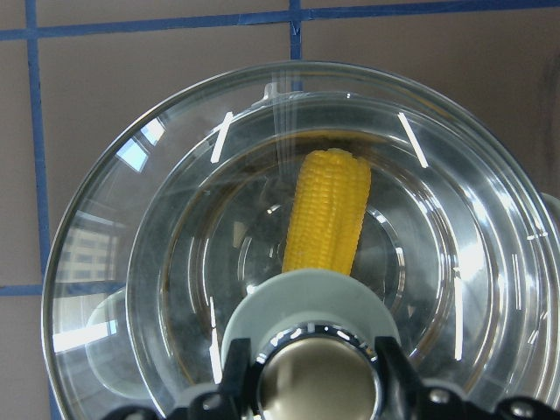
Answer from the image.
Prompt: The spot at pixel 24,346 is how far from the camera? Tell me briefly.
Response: Seen from the camera, the spot at pixel 24,346 lies at a depth of 38 centimetres.

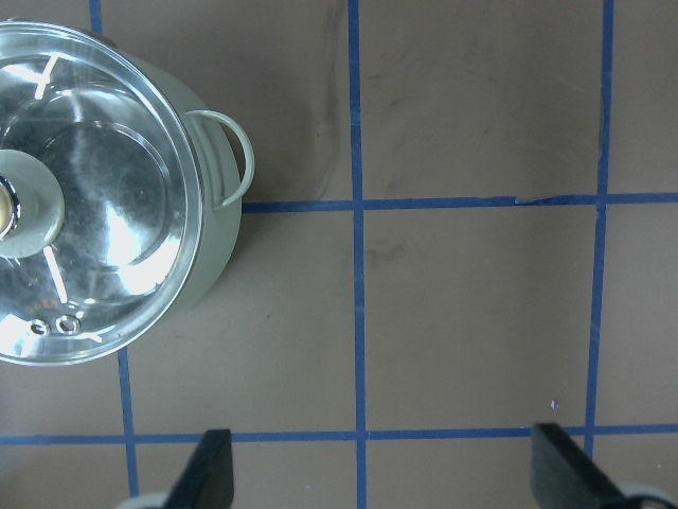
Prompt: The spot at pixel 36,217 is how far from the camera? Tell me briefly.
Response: Seen from the camera, the spot at pixel 36,217 lies at a depth of 31 centimetres.

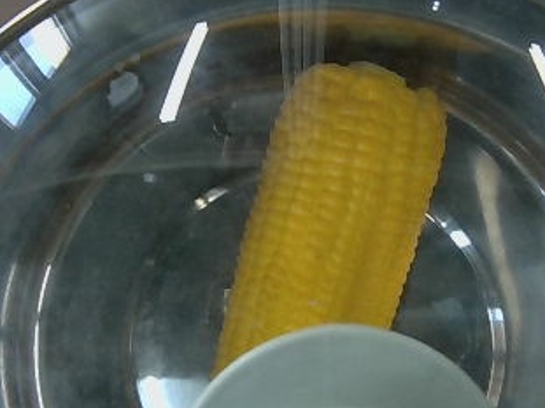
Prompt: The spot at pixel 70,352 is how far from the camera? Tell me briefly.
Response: Seen from the camera, the spot at pixel 70,352 lies at a depth of 27 centimetres.

